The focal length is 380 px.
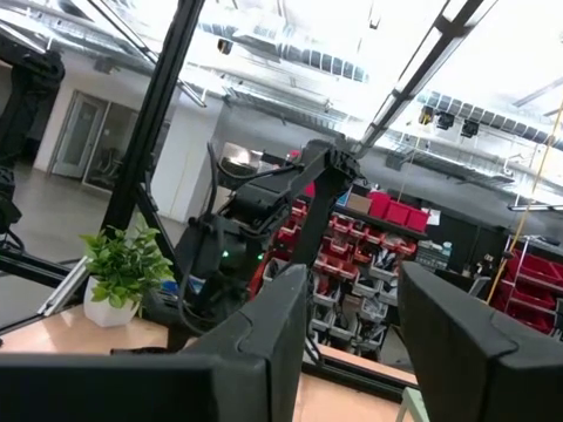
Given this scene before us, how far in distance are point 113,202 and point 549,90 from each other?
158.14 inches

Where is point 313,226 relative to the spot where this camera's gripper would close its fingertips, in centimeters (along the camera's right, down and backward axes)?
(4.2, 1.1, -59.5)

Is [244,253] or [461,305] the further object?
[244,253]

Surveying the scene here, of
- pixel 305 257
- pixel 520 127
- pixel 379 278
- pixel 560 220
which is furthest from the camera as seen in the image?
pixel 560 220

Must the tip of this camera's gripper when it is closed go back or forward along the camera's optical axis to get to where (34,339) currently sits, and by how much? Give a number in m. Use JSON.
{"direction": "forward", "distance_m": 0.463}

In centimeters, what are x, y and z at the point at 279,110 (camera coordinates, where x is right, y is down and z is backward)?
(-1.1, -135.6, -514.1)

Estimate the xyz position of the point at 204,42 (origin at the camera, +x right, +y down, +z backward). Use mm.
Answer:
(-910, -2019, -4616)

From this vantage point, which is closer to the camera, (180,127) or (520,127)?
(520,127)

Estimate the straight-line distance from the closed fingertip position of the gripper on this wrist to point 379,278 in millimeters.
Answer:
2586

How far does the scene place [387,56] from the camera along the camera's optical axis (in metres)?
3.670

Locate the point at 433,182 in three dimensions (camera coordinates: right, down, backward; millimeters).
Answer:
(1950, -367, -4687)

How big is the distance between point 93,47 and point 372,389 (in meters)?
5.777

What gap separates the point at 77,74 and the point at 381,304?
16.263 feet

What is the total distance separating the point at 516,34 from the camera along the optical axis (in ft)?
9.310

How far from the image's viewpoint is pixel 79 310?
2.327 feet

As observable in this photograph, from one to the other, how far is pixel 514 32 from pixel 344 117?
2328 mm

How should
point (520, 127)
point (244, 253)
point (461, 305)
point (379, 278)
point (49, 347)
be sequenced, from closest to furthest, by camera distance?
point (461, 305) < point (244, 253) < point (49, 347) < point (379, 278) < point (520, 127)

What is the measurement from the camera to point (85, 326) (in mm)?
652

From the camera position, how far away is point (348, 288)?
2.623 m

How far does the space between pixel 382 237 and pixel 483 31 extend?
6.357 ft

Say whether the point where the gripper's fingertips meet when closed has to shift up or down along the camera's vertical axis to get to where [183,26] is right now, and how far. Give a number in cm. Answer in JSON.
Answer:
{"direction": "up", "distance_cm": 38.6}

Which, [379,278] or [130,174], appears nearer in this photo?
[130,174]

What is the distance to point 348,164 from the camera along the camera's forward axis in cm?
68.7

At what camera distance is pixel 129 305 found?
67.6cm

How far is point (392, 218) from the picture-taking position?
8.495ft

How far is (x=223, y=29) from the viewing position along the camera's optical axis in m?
3.893

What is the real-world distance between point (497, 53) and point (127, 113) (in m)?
4.411
